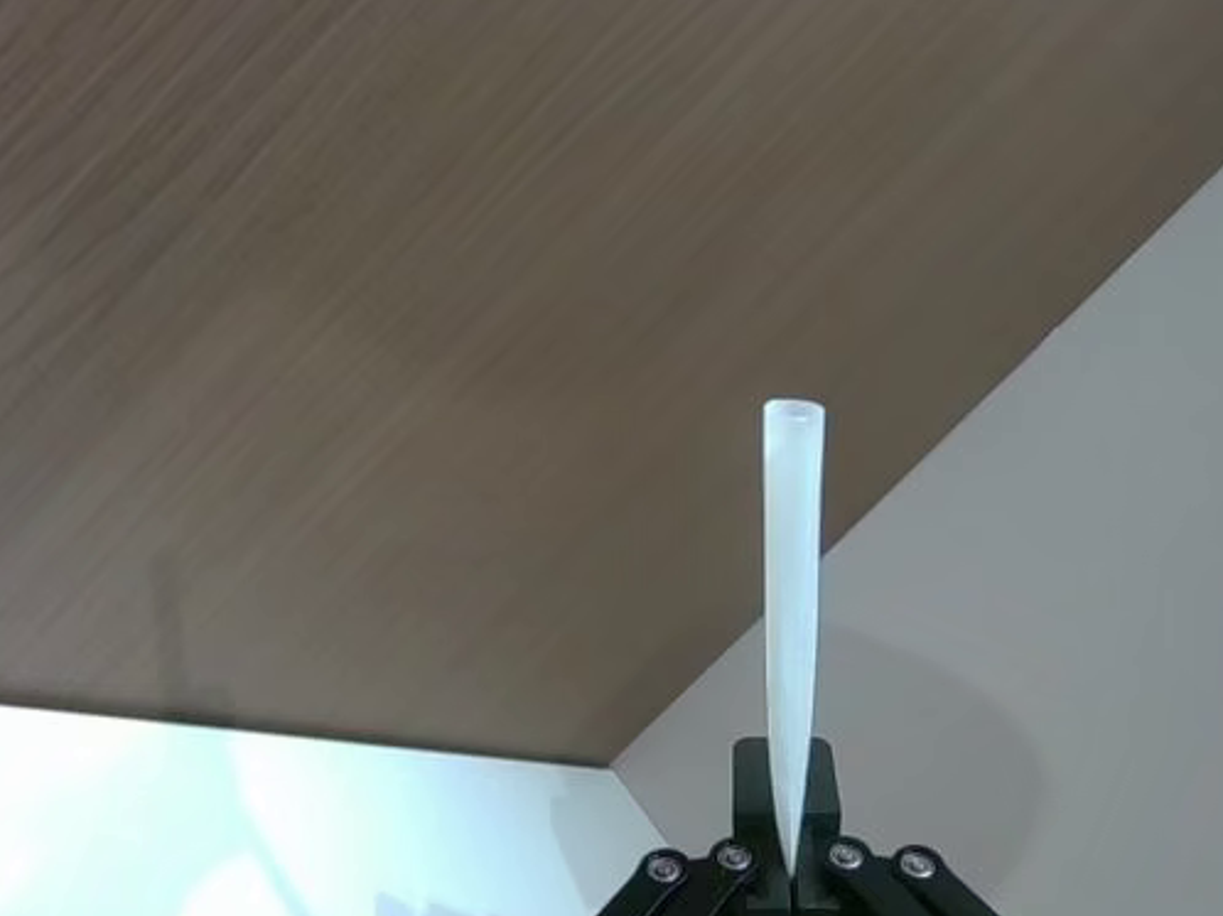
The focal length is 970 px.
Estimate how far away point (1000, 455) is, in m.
0.717
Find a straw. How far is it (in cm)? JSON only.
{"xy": [794, 553], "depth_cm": 14.5}
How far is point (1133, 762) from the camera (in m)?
0.652
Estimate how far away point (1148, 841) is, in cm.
63.9
